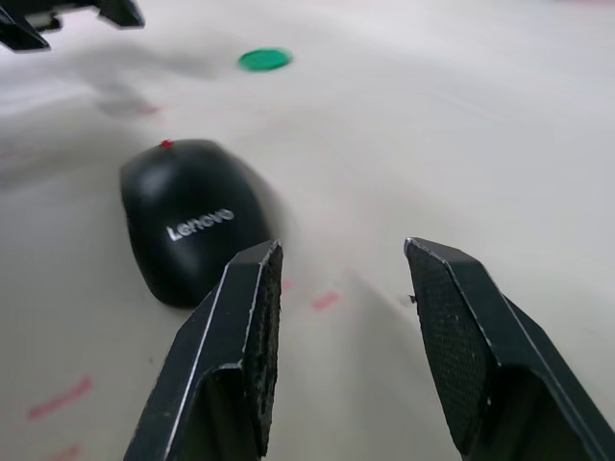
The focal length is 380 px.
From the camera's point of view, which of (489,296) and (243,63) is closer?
(489,296)

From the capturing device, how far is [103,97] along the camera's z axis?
0.33m

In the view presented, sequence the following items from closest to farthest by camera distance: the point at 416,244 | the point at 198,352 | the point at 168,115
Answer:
1. the point at 198,352
2. the point at 416,244
3. the point at 168,115

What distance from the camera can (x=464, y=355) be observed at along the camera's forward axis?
2.57 inches

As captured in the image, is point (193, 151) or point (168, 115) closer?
point (193, 151)

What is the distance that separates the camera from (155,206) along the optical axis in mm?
171

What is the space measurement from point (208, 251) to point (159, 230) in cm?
2.4

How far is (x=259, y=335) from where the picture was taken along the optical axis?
0.07 meters

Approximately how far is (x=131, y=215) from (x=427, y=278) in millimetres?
143

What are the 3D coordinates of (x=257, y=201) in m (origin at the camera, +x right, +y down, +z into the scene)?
(-0.025, -0.013, 0.191)

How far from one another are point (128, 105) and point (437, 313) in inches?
12.47

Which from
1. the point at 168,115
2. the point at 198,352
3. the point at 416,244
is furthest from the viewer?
the point at 168,115

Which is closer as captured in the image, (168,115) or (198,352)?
(198,352)

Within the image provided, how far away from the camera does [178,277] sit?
154mm

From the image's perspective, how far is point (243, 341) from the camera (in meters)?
0.06

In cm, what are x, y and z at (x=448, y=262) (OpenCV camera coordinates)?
(2.8, 0.7, 7.4)

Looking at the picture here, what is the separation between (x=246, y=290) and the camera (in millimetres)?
68

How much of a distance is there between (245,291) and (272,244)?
0.078 feet

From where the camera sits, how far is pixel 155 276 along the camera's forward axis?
0.16 m

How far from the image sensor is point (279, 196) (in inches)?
8.24

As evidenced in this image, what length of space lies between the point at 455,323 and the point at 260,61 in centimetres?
33.7

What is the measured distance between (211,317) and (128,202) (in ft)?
0.46

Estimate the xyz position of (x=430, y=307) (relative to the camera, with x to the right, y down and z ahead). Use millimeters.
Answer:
(27, 18, 82)
